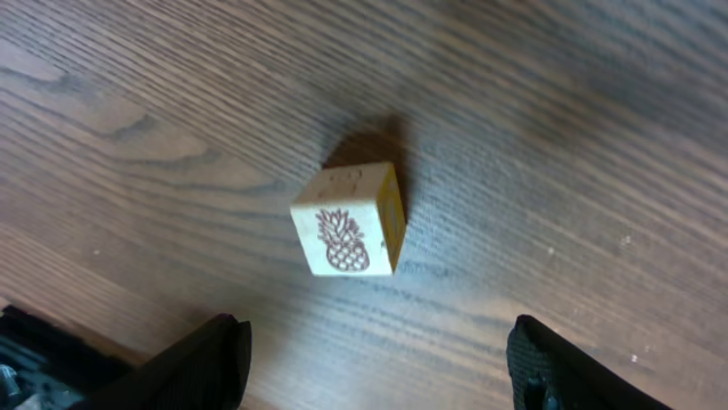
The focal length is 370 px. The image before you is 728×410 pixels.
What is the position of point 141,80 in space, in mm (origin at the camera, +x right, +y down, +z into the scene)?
(-90, -51, 147)

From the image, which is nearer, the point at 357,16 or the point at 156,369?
the point at 156,369

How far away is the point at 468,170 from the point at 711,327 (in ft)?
0.359

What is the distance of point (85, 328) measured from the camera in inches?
10.10

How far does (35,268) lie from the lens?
23.4cm

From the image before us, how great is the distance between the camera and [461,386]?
0.187m

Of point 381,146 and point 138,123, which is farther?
point 138,123

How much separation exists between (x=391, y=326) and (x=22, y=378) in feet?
0.913

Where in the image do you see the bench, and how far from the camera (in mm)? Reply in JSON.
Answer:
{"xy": [592, 125], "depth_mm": 114}

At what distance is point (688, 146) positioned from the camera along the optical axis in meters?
0.110

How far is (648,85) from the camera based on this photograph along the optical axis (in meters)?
0.105

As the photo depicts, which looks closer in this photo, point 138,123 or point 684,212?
point 684,212

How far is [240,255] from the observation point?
0.182 m

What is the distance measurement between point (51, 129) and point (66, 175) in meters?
0.025

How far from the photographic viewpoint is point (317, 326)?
193 mm

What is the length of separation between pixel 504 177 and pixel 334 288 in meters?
0.093

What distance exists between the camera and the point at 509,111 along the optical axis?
0.118 m

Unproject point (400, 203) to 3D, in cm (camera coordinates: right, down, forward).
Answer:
(1.4, -0.1, 14.2)
